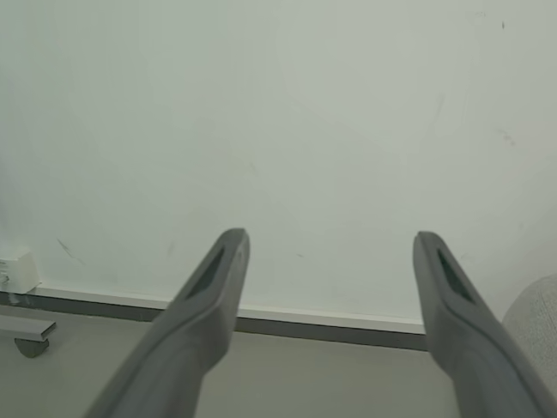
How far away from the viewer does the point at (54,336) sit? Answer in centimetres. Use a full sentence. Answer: Relative to the camera, the point at (54,336) sits at a depth of 99.8 centimetres.
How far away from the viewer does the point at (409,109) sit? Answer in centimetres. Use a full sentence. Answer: From the lens, the point at (409,109) is about 65.0 centimetres away.
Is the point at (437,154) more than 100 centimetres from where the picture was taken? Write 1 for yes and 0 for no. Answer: 0
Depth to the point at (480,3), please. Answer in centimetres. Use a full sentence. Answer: Relative to the camera, the point at (480,3) sits at a depth of 56.4 centimetres.
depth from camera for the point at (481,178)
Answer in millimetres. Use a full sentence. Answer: The z-distance from the camera to the point at (481,178) is 652 millimetres.
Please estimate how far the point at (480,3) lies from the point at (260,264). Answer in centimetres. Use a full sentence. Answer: The point at (480,3) and the point at (260,264) sit about 59.2 centimetres from each other.
